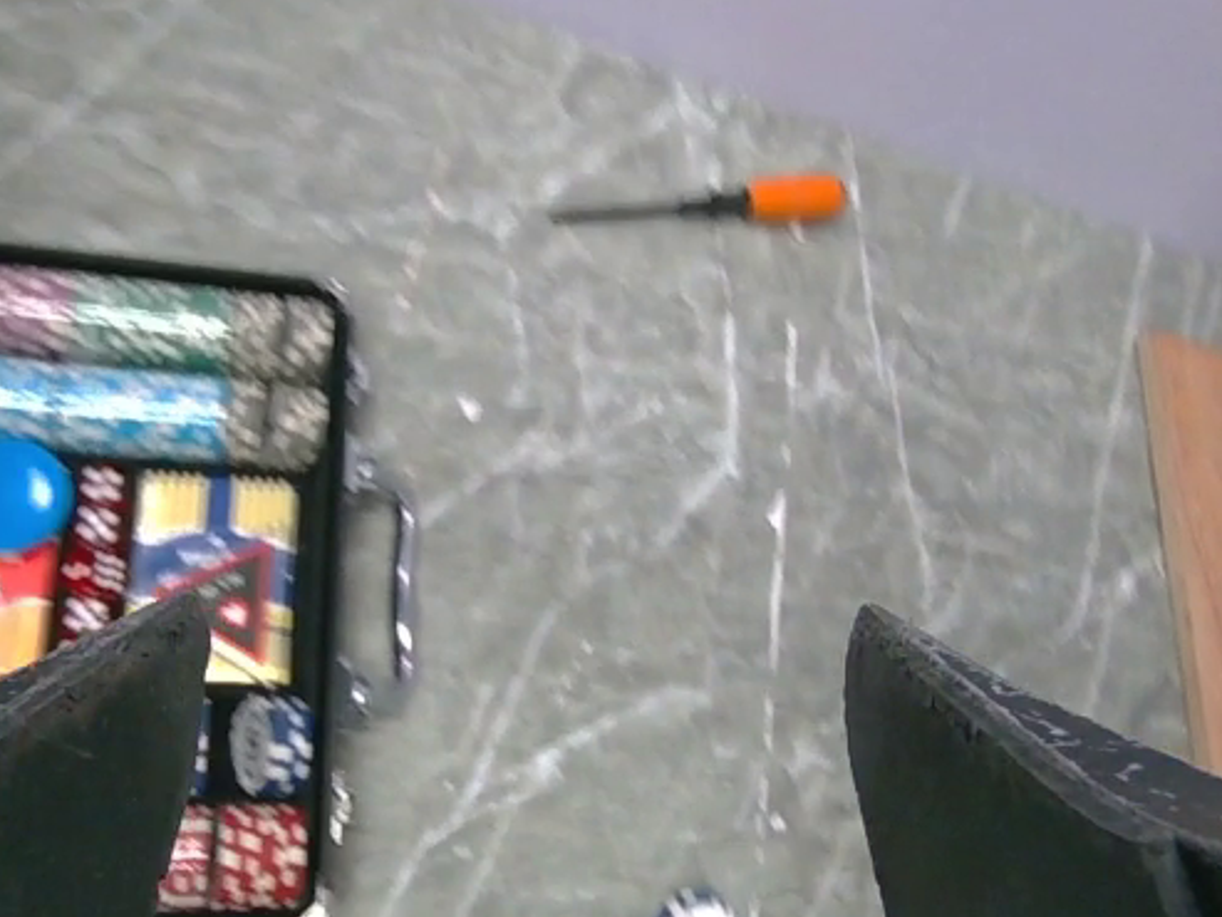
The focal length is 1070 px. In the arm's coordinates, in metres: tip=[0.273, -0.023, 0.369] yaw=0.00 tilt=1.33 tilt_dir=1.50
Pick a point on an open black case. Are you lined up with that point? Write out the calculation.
Open black case: pixel (117, 271)
Spot straight below the gripper: (309, 856)
Gap right in the picture ≈ -0.115 m
Gap up in the picture ≈ 0.247 m
Picture right, in the arm's axes = (cos(yaw), sin(yaw)) = (cos(0.00), sin(0.00)) = (1.000, 0.000)
Picture up, in the arm's axes = (-sin(yaw), cos(yaw)) = (0.000, 1.000)
Move = gap right × picture right + gap up × picture up = -0.115 × (1.000, 0.000) + 0.247 × (0.000, 1.000) = (-0.115, 0.247) m
Target = tip + move = (0.273, -0.023) + (-0.115, 0.247) = (0.158, 0.224) m
Length of the move = √((-0.115)² + 0.247²) = 0.272 m
Lined up (within 0.02 m)? 0.272 ≥ 0.02, so no
